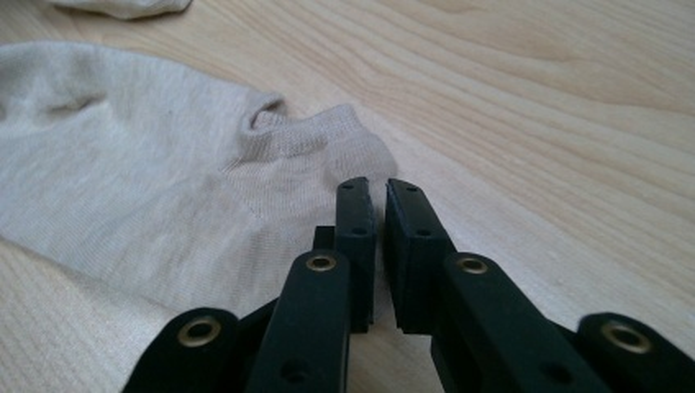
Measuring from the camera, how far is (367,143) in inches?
4.53

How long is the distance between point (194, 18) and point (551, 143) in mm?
167

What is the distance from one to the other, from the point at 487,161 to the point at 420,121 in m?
0.029

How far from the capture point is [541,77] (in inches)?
5.90

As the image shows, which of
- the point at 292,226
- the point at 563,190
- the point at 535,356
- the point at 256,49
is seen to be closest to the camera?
the point at 535,356

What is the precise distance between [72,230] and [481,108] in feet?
0.497

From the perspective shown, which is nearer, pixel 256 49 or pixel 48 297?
pixel 48 297

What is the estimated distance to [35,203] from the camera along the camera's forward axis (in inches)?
4.65

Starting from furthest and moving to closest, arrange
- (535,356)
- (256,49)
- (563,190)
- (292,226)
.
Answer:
(256,49) → (563,190) → (292,226) → (535,356)

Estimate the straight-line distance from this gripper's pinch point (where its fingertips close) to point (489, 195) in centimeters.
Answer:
4.3

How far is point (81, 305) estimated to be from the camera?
10.7 centimetres

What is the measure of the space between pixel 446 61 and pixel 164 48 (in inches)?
4.93

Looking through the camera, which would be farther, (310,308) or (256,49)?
(256,49)

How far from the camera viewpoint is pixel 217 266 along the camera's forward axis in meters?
0.094

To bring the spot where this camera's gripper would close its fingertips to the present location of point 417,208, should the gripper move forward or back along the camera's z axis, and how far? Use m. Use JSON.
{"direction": "back", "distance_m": 0.029}

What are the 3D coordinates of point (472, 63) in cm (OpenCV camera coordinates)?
(5.5, -5.8, 15.4)

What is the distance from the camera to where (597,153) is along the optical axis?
13.2cm

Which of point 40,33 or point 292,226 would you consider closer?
point 292,226

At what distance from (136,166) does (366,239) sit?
0.269ft

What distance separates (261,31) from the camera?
16.4cm

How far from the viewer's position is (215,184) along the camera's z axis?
4.24 inches

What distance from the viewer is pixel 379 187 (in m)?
0.108

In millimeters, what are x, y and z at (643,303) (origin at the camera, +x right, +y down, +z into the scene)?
(89, 32, 107)

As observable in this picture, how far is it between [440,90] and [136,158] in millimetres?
115

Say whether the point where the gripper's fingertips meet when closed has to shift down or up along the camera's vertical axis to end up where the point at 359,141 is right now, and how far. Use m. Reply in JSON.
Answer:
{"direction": "up", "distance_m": 0.024}

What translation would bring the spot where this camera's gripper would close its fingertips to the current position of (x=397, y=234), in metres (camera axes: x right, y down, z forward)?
(0.003, 0.002, -0.031)

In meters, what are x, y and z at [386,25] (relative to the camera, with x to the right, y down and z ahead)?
(0.018, -0.080, 0.165)
